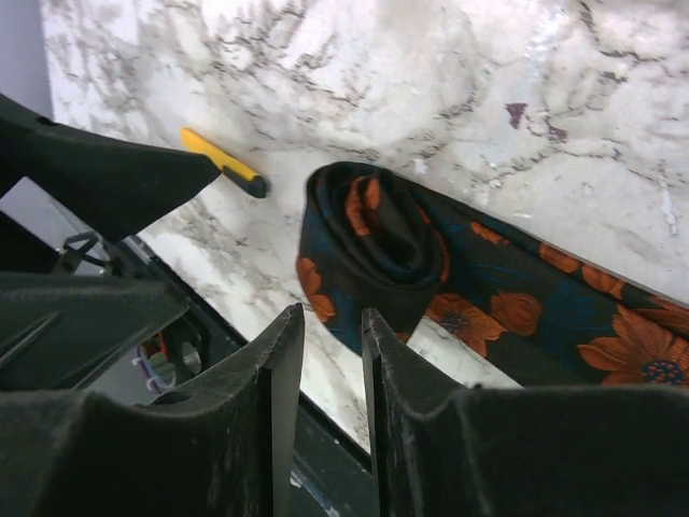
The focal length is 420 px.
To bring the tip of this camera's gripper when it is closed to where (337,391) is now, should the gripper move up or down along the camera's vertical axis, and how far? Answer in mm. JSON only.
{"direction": "down", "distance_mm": 62}

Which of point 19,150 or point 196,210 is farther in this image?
point 196,210

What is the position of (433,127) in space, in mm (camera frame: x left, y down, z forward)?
(-36, -56, 177)

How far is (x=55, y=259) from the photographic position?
0.213 m

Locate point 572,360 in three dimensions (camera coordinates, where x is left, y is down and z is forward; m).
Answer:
(-0.081, 0.036, 0.152)

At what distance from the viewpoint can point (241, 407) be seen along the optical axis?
0.068 meters

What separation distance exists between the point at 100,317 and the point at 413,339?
0.460 feet

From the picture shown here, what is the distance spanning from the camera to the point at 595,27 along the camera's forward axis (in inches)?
5.19

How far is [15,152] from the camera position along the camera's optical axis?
0.189 metres

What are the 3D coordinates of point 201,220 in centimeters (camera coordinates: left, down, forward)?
(11.2, -3.2, 32.3)

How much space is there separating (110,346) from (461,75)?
0.523 feet

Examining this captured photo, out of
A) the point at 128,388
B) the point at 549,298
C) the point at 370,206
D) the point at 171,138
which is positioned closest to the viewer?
the point at 549,298

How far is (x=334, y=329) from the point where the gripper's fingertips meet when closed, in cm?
3.1

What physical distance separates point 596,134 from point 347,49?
116mm

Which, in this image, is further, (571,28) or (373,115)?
(373,115)

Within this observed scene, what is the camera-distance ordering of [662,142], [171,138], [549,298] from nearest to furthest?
[662,142] → [549,298] → [171,138]

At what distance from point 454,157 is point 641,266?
0.078m

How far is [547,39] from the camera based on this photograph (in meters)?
0.141

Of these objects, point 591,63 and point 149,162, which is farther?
point 149,162

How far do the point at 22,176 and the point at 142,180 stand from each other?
5.5 centimetres

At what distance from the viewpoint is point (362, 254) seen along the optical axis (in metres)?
0.160

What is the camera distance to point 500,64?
15.3 cm

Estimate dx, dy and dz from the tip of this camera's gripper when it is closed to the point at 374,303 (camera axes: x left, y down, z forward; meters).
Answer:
(-0.016, -0.004, 0.010)

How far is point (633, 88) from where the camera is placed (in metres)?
0.129

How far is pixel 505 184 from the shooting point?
16.3 centimetres

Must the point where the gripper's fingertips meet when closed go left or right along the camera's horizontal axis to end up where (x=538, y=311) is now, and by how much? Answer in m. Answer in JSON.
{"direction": "right", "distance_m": 0.076}

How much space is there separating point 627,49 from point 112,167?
0.211 meters
